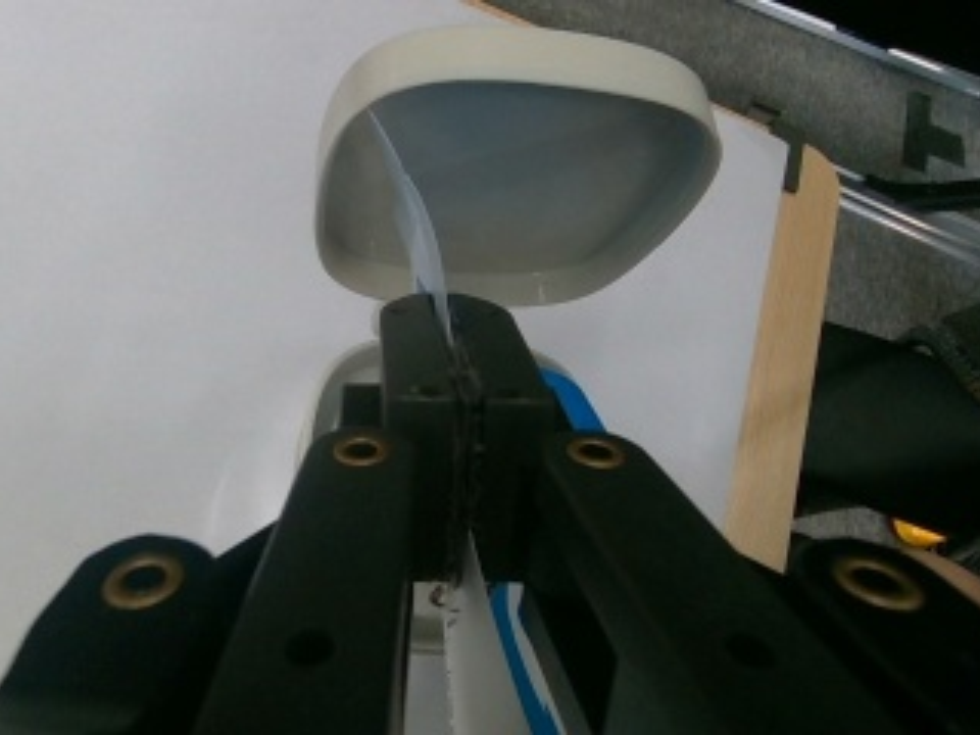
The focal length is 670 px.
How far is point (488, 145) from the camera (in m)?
0.125
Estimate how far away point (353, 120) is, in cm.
11.1
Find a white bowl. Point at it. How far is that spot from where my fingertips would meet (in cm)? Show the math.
Where the fingertips would meet: pixel (454, 379), depth ~ 11.2 cm
White bowl: pixel (519, 169), depth ~ 13.3 cm
Forward = object depth - fingertip depth = 13.3 - 11.2 = 2.1 cm
Right of the fingertips ~ 1.5 cm
Down from the fingertips ~ -4.1 cm
Distance = sqrt(forward**2 + right**2 + down**2) = sqrt(2.1**2 + 1.5**2 + (-4.1)**2) = 4.8 cm
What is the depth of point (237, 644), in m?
0.052
